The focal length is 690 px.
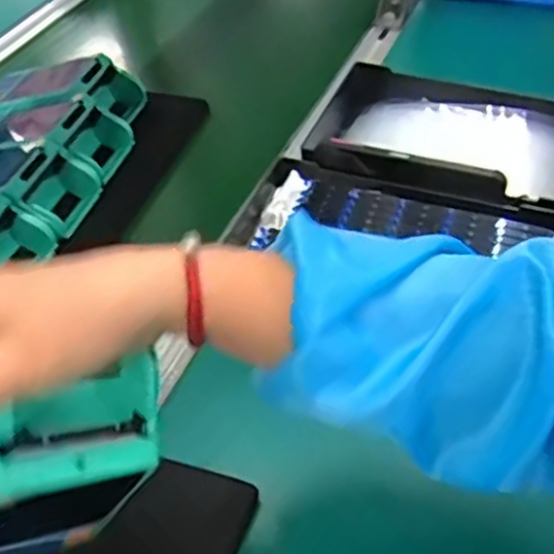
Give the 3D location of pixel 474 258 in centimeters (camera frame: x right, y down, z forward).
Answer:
(9.4, -0.9, 31.9)

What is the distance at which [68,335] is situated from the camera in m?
0.298

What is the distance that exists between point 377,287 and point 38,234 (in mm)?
401

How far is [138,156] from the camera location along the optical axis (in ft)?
2.622

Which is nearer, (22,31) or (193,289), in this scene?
(193,289)

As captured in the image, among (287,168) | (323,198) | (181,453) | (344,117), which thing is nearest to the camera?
(181,453)

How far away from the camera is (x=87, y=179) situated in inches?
25.94

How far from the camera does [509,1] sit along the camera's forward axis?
87.0 centimetres

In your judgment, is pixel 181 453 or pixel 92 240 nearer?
pixel 181 453

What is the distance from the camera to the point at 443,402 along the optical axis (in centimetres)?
30.7

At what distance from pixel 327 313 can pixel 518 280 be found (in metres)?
0.088

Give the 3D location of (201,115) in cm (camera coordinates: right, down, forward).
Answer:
(-8.2, -18.1, 78.7)

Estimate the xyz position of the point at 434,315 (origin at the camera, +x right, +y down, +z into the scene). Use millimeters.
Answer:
(71, 17, 303)

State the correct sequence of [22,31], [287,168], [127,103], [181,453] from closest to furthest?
[181,453], [287,168], [127,103], [22,31]

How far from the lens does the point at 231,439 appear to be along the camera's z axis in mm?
493

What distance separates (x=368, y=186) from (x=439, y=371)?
319 millimetres

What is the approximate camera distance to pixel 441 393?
305 mm

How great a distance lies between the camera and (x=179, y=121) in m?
0.787

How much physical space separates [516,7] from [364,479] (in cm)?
68.3

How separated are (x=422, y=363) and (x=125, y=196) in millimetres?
573

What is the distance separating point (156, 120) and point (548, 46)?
0.501m

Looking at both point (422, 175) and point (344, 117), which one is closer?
point (422, 175)

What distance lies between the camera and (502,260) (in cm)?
30.7
